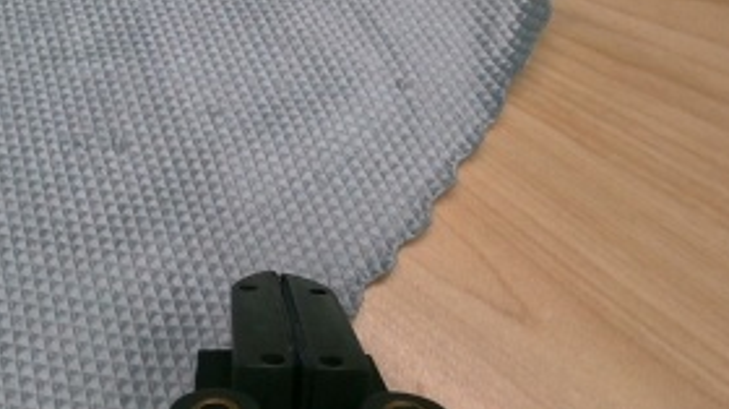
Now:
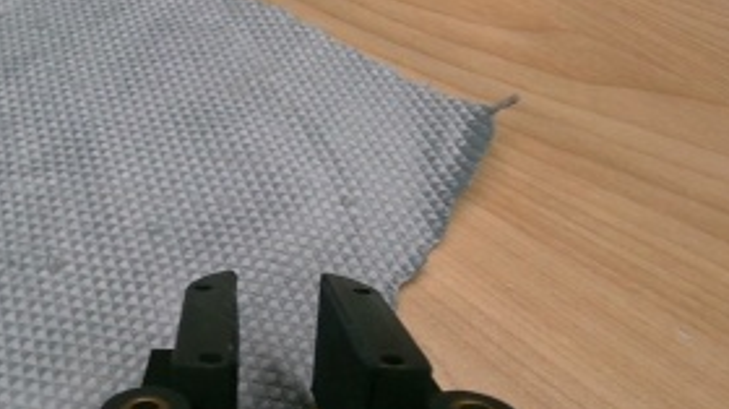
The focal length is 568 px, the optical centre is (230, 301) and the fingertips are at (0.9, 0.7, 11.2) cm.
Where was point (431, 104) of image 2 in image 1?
out of view
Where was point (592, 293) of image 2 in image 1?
[648, 207]
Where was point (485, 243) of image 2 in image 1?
[542, 154]
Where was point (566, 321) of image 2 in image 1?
[621, 233]
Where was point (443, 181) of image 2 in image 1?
[498, 63]
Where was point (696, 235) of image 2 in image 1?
out of view
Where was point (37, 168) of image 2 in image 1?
[92, 53]
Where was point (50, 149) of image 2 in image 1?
[103, 36]
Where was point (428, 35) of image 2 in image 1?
out of view
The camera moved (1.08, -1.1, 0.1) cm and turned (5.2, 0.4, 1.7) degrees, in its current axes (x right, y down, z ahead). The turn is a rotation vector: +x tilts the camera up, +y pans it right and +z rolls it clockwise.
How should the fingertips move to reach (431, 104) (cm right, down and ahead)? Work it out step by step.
In image 1: out of view, so can't triangulate
Depth by eye ≈ 15.7 cm
Right of the camera = (x − centre x) × depth / focal length = (431 − 230) × 15.7 / 568 = 5.6 cm
Down from the camera = (y − centre y) × depth / focal length = (104 − 301) × 15.7 / 568 = -5.4 cm
From the fingertips = (right, down, depth) − fingertips = (5.6, -5.4, 15.7) − (0.9, 0.7, 11.2) = (4.7, -6.1, 4.5) cm
If I closed now, would that point be between the fingertips? no
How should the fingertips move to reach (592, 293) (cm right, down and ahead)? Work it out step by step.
In image 1: (648, 207)
Lens distortion: small
Corrected for the turn = (648, 207) rotated by (-5.2, -0.4, -1.7) degrees = (635, 248)
Parallax in y = 248 − 293 = -45 px
Pixels from centre = 248 − 301 = -53 px
Depth = (focal length × move down − pixels from centre × move ahead) / parallax = (568 × (-1.1) − (-53) × 0.1) / (-45) = (-624.8 − (-5.3)) / (-45) = -619.5 / (-45) = 13.8 cm
Right of the camera = (x − centre x) × depth / focal length = (592 − 230) × 13.8 / 568 = 8.8 cm
Down from the camera = (y − centre y) × depth / focal length = (293 − 301) × 13.8 / 568 = -0.2 cm
From the fingertips = (right, down, depth) − fingertips = (8.8, -0.2, 13.8) − (0.9, 0.7, 11.2) = (7.9, -0.9, 2.6) cm
If I closed now, would that point be between the fingertips? no
